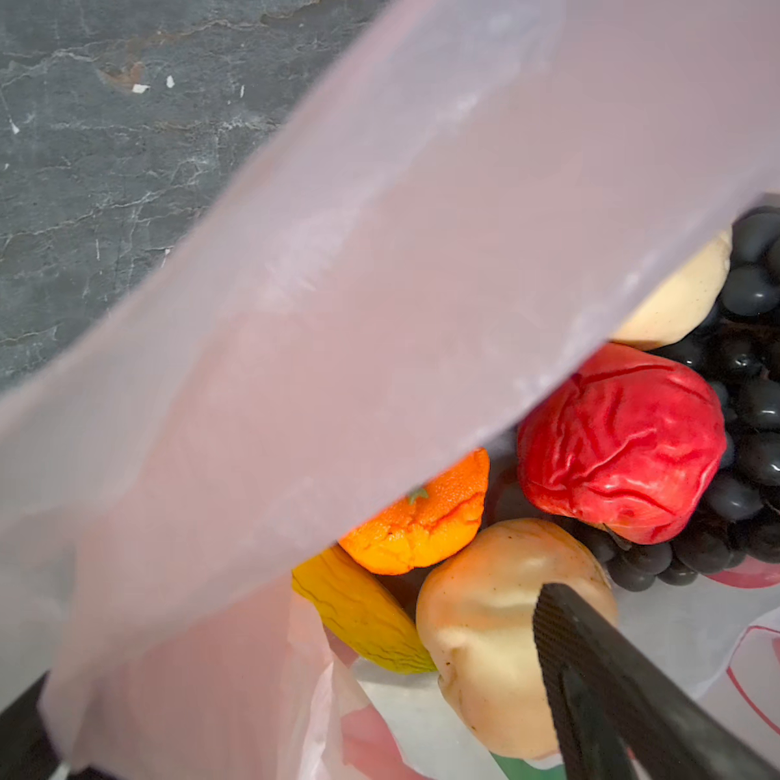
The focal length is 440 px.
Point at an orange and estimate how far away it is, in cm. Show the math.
Position in the image: (428, 524)
Edge pixels: (365, 567), (487, 486)
Apparent size = sqrt((487 - 365)^2 + (567 - 486)^2) = 146 px
Real size ≈ 5.1 cm
Distance = focal length * real size / apparent size = 440 * 5.1 / 146 = 15.4 cm
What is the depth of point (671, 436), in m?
0.143
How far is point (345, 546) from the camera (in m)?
0.156
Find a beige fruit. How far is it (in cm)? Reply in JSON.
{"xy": [476, 599], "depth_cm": 15.0}
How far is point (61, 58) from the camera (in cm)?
20.3
